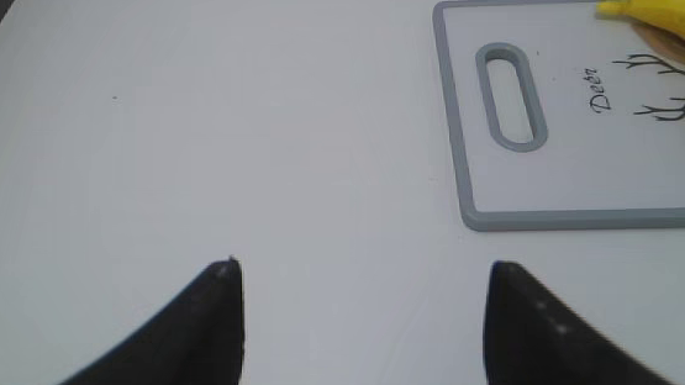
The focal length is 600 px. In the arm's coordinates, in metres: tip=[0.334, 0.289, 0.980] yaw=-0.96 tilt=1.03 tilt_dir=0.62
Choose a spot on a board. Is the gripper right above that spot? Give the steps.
Board: at (600, 158)
Where the gripper would land: below the image
Gap right in the image ≈ 0.162 m
Gap up in the image ≈ 0.205 m
Image right, in the arm's axes = (cos(yaw), sin(yaw)) = (cos(-0.96), sin(-0.96)) = (0.574, -0.819)
Image up, in the arm's axes = (-sin(yaw), cos(yaw)) = (0.819, 0.574)
Move = gap right × image right + gap up × image up = 0.162 × (0.574, -0.819) + 0.205 × (0.819, 0.574) = (0.261, -0.015) m
New position = tip + move = (0.334, 0.289) + (0.261, -0.015) = (0.595, 0.274) m
Length of the move = √(0.261² + (-0.015)²) = 0.261 m
Lined up (within 0.02 m)? 0.261 ≥ 0.02, so no
